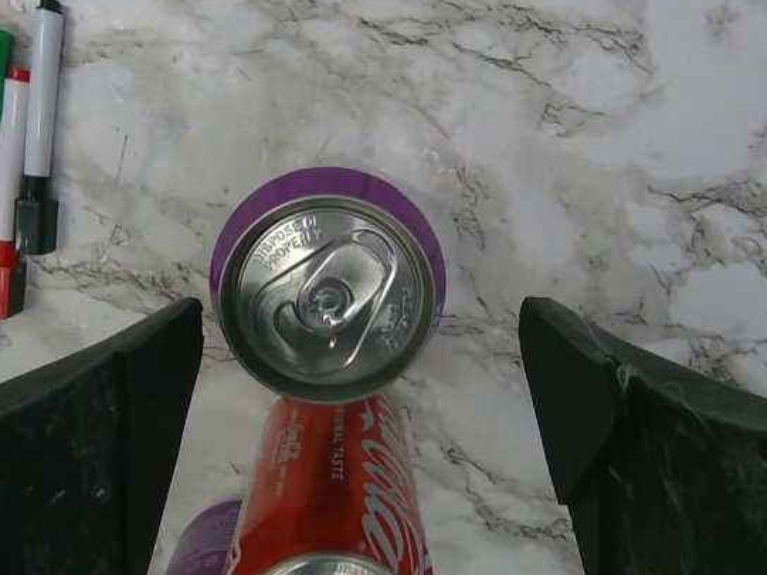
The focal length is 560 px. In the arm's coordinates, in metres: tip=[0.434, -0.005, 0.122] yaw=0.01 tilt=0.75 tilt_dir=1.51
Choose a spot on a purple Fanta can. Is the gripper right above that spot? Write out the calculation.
Purple Fanta can: at (206, 540)
Going straight down, the gripper lands at: (361, 306)
Error right in the image ≈ -0.064 m
Error up in the image ≈ -0.123 m
Image right, in the arm's axes = (cos(yaw), sin(yaw)) = (cos(0.01), sin(0.01)) = (1.000, 0.010)
Image up, in the arm's axes = (-sin(yaw), cos(yaw)) = (-0.010, 1.000)
Move = error right · image right + error up · image up = -0.064 · (1.000, 0.010) + (-0.123) · (-0.010, 1.000) = (-0.063, -0.124) m
Target = tip + move = (0.434, -0.005) + (-0.063, -0.124) = (0.371, -0.129) m
Length of the move = √((-0.063)² + (-0.124)²) = 0.139 m
Lined up (within 0.02 m)? 0.139 ≥ 0.02, so no
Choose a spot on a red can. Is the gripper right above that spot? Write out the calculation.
Red can: at (332, 504)
Going straight down, the gripper lands at: (361, 306)
Error right in the image ≈ -0.009 m
Error up in the image ≈ -0.064 m
Image right, in the arm's axes = (cos(yaw), sin(yaw)) = (cos(0.01), sin(0.01)) = (1.000, 0.010)
Image up, in the arm's axes = (-sin(yaw), cos(yaw)) = (-0.010, 1.000)
Move = error right · image right + error up · image up = -0.009 · (1.000, 0.010) + (-0.064) · (-0.010, 1.000) = (-0.008, -0.064) m
Target = tip + move = (0.434, -0.005) + (-0.008, -0.064) = (0.426, -0.069) m
Length of the move = √((-0.008)² + (-0.064)²) = 0.064 m
Lined up (within 0.02 m)? 0.064 ≥ 0.02, so no
